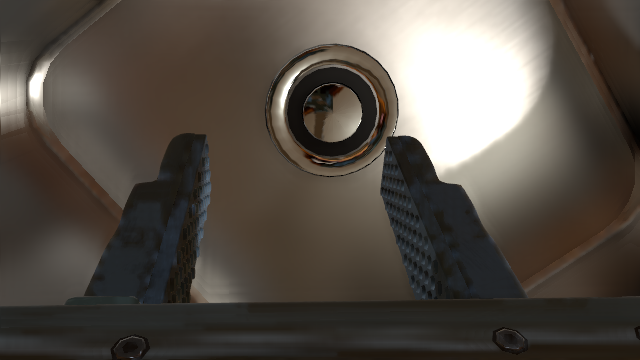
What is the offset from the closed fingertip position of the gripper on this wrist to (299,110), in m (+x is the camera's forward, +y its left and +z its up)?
(0.197, 0.007, 0.042)

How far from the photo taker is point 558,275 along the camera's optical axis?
406 mm

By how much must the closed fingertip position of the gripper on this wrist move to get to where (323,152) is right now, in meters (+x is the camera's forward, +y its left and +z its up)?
(0.207, -0.009, 0.014)

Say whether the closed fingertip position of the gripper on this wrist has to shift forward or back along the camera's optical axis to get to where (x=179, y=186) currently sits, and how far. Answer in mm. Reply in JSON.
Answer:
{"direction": "back", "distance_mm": 34}

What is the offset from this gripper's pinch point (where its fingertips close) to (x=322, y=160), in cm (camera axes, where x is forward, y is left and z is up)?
(20.8, -0.9, 0.9)

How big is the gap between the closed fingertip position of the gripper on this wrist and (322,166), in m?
0.210

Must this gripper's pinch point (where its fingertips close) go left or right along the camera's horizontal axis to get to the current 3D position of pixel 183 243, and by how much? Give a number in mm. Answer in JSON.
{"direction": "left", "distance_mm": 23}

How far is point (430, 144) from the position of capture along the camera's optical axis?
0.375 metres

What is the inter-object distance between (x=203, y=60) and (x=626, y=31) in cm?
25.8

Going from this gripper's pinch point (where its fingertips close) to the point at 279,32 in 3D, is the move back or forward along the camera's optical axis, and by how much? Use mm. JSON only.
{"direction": "forward", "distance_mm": 182}

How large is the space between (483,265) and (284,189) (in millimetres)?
278

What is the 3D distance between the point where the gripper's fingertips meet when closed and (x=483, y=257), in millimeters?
71

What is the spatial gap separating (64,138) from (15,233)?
0.303ft

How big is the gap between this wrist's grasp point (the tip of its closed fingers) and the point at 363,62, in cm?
20.6

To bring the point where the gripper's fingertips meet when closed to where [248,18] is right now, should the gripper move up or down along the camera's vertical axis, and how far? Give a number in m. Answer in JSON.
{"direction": "up", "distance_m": 0.099}

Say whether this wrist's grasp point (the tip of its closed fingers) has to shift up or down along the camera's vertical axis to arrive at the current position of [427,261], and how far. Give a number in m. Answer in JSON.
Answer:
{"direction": "down", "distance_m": 0.023}

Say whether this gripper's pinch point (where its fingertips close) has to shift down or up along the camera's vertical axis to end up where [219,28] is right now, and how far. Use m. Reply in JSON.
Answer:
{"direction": "up", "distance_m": 0.092}

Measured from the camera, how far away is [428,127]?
1.218 feet

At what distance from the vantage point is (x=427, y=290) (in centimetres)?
11.7

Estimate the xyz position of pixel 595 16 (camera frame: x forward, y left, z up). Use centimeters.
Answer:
(32.9, -17.0, 10.1)
